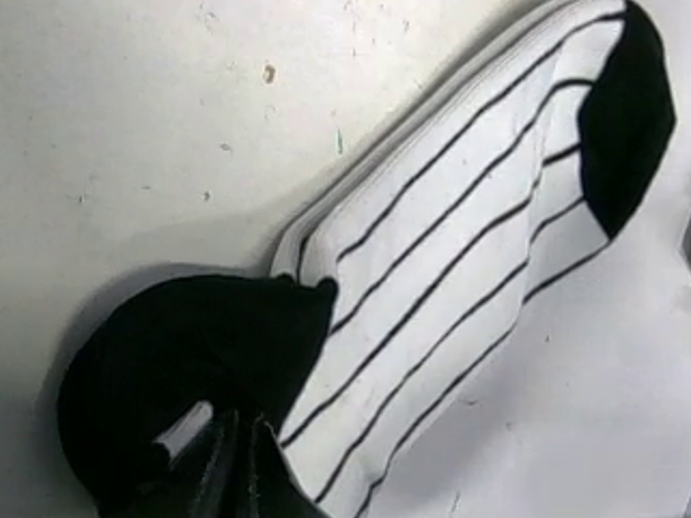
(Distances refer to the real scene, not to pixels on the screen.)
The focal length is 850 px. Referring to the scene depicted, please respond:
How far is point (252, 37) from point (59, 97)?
3.8 cm

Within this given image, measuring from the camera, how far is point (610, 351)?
35.4 centimetres

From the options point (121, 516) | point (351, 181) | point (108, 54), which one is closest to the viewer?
point (121, 516)

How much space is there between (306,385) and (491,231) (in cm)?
7.0

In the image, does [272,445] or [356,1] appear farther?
[356,1]

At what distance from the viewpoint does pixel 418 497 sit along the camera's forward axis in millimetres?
243

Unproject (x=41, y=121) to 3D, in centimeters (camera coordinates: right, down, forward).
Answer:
(-4.0, -1.8, 11.0)

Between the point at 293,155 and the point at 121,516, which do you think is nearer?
the point at 121,516

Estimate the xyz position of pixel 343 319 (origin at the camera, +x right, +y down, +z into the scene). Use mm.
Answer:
(-1, 12, 170)

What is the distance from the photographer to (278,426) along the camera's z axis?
16.0cm

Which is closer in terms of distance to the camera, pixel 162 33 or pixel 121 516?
pixel 121 516

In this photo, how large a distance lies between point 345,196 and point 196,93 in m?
0.045

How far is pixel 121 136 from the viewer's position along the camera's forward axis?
0.397 feet

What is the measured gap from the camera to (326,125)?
15.9cm

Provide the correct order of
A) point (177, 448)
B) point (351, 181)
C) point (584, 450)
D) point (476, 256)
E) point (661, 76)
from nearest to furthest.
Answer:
point (177, 448), point (351, 181), point (476, 256), point (661, 76), point (584, 450)

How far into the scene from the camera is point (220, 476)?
109mm

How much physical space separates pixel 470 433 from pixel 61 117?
7.17 inches

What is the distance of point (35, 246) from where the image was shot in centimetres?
11.3

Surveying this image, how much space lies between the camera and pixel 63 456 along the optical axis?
0.128 meters

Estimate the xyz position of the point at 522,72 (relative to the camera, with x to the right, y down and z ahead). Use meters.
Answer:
(0.039, -0.042, 0.200)

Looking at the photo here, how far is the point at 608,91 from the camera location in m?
0.239

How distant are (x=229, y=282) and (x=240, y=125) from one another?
26 mm

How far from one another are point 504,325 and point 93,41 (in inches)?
6.04
